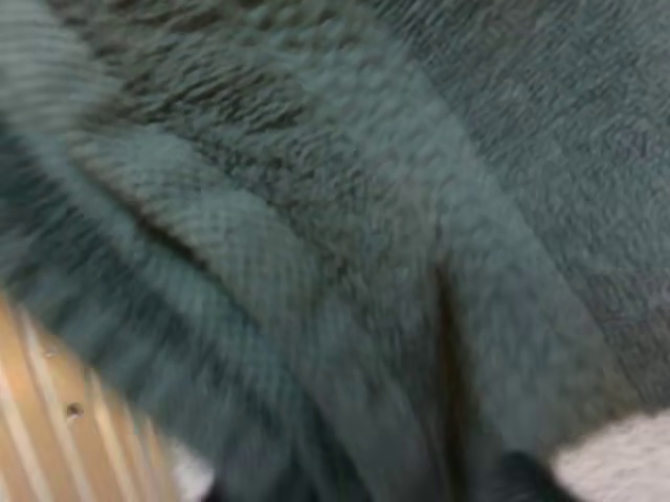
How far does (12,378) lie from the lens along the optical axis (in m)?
0.25

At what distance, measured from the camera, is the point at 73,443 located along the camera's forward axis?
0.844 ft

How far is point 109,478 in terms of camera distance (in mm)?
260

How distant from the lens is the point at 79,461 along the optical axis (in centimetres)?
26.0
